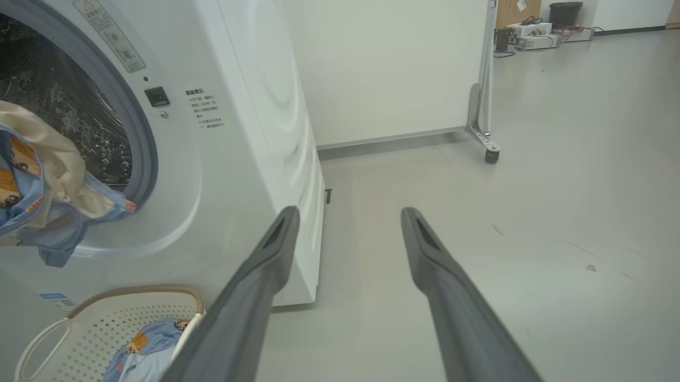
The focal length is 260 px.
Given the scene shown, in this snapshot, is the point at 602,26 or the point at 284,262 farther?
the point at 602,26

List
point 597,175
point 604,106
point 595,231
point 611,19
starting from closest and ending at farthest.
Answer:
point 595,231, point 597,175, point 604,106, point 611,19

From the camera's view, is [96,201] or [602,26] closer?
[96,201]

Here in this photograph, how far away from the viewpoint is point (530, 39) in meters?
2.090

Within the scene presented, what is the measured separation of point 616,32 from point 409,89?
2545mm

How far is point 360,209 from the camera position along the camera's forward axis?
0.797 meters

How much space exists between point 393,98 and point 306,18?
37.8 centimetres

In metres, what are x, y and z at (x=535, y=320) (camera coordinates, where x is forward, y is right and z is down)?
(0.461, 0.361, 0.242)

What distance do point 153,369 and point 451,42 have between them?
111.7 centimetres

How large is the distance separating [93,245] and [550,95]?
1820mm

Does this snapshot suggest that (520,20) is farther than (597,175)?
Yes

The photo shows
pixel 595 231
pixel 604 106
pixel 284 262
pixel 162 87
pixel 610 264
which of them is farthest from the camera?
pixel 604 106

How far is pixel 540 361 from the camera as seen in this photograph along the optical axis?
1.329 ft

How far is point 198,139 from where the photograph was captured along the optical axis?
0.311 metres

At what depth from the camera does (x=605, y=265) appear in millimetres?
524

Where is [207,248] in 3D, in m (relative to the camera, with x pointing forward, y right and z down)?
(0.425, -0.217, 0.098)

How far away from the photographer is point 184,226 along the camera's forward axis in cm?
40.0

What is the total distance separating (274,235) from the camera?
0.299 feet

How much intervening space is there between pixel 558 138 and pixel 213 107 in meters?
1.185

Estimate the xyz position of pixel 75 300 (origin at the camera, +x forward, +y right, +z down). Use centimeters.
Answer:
(51.2, -55.1, 23.2)

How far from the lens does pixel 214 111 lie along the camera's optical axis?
0.292 meters

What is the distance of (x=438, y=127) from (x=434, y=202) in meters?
0.367

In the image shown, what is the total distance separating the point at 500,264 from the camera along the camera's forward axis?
0.570 meters
